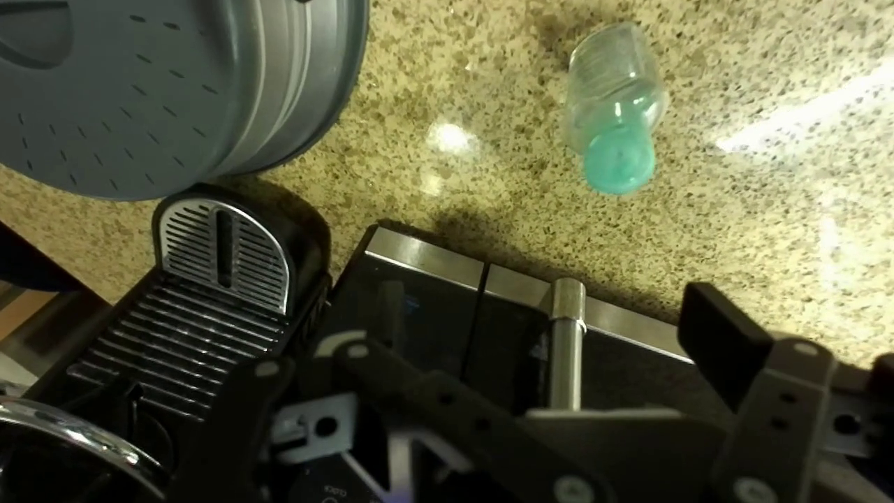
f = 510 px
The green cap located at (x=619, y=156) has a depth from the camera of 17 centimetres.
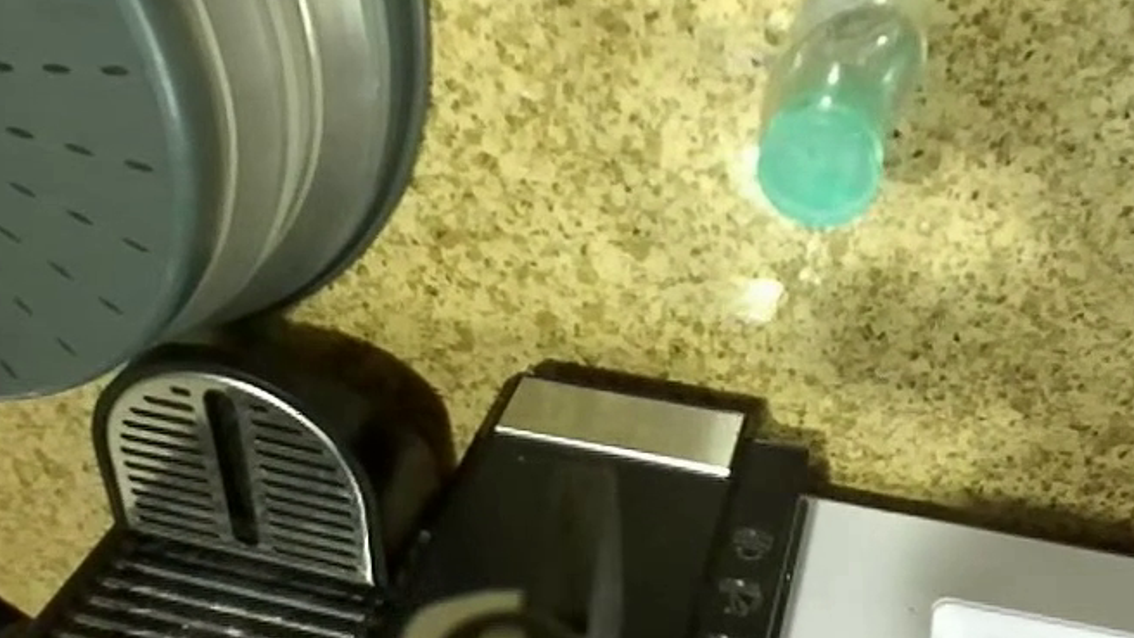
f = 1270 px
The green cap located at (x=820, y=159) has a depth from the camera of 23 centimetres.
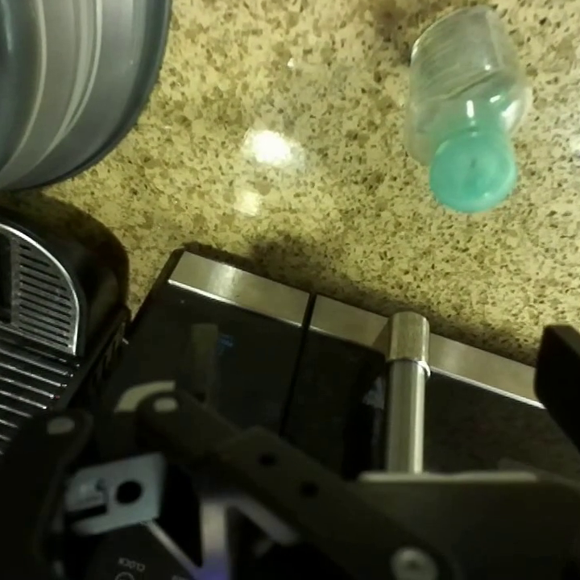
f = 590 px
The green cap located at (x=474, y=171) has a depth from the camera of 16 centimetres.
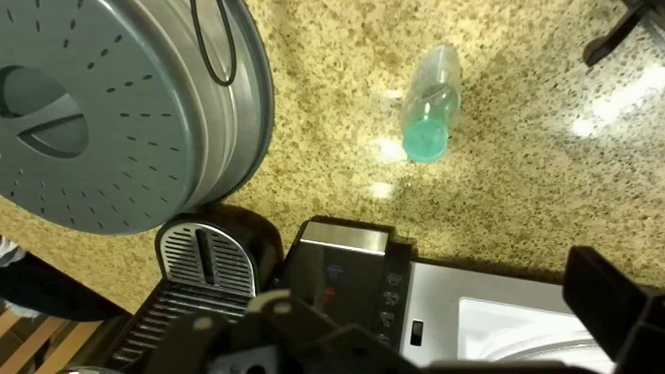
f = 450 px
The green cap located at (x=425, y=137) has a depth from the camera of 22 centimetres.
